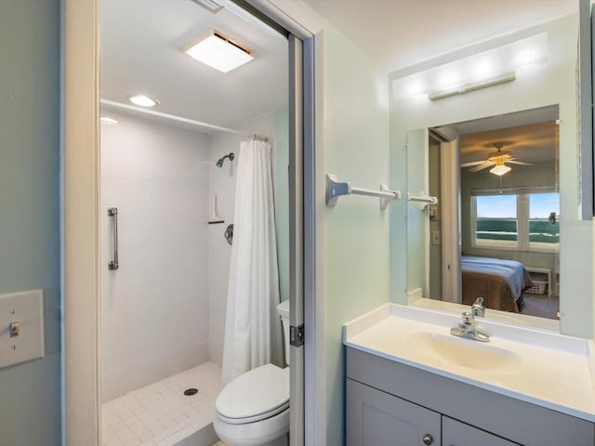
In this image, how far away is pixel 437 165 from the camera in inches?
64.9

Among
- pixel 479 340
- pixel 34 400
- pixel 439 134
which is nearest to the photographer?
pixel 34 400

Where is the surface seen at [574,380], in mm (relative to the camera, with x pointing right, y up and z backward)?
(946, -539, -1025)

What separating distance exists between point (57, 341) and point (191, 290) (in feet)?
7.29

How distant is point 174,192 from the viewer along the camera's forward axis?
262 centimetres

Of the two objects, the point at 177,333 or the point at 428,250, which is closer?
the point at 428,250

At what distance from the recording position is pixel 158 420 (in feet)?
6.72

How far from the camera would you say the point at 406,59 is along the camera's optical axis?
159cm

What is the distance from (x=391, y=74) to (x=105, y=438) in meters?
2.84

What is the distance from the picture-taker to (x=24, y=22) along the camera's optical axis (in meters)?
0.54

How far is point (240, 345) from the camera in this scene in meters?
2.11

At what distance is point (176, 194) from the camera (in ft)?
8.63

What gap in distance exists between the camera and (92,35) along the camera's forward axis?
61 centimetres

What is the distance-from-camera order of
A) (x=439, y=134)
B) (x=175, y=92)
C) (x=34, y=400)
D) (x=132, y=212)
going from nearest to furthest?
1. (x=34, y=400)
2. (x=439, y=134)
3. (x=175, y=92)
4. (x=132, y=212)

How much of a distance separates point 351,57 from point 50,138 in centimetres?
129

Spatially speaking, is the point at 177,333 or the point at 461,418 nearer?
the point at 461,418

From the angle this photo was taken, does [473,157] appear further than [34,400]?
Yes

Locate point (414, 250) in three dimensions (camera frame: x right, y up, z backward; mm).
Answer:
(672, -158, -1727)

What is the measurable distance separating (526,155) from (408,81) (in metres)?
0.69

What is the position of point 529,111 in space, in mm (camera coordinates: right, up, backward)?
(1046, 505, -1351)

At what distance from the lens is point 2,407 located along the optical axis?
1.70 ft

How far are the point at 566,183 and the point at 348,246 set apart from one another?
3.09 feet

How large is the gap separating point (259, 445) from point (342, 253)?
1.03m
